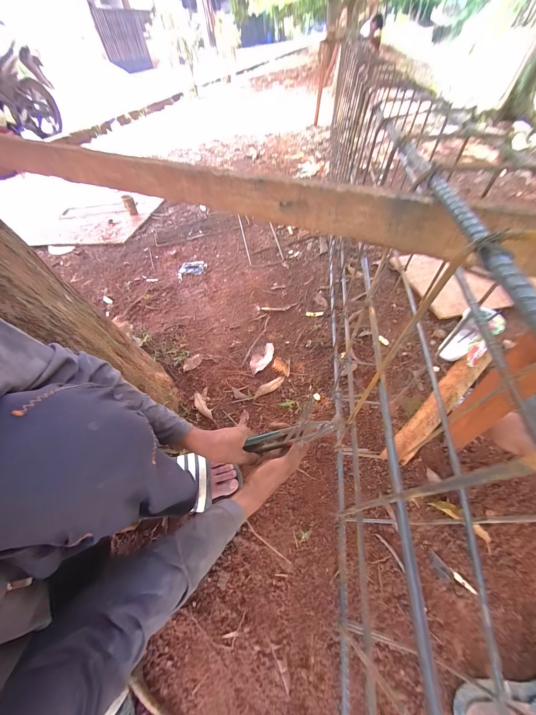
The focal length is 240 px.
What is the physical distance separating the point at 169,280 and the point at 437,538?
3.933 ft

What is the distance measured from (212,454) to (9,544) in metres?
0.30

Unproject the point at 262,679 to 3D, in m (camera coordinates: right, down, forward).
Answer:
(-0.010, 0.544, 0.404)

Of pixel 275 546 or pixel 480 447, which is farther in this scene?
pixel 480 447

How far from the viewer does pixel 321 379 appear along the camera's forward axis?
693 mm

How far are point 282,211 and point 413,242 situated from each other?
13.7 cm

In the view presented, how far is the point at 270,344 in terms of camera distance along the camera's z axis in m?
0.78

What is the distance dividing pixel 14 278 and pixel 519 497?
3.440 feet

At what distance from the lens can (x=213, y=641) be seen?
1.401 feet

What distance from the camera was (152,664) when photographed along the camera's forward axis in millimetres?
417

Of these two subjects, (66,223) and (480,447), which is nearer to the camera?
(480,447)

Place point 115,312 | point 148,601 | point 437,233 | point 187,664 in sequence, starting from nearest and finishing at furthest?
point 437,233 → point 148,601 → point 187,664 → point 115,312

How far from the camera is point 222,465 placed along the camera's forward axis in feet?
1.79

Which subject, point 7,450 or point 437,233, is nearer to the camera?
point 7,450

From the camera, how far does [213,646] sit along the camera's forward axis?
42.5cm

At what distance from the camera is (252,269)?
41.29 inches

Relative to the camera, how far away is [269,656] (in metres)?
0.41

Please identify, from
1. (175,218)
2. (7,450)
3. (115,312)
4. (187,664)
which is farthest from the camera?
(175,218)

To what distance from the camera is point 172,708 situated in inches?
15.60

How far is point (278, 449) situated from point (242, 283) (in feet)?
2.40

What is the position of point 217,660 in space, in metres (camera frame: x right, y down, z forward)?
(-0.089, 0.530, 0.418)

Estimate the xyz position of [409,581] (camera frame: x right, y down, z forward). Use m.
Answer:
(0.115, 0.181, 0.193)

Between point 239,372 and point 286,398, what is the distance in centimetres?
16.5
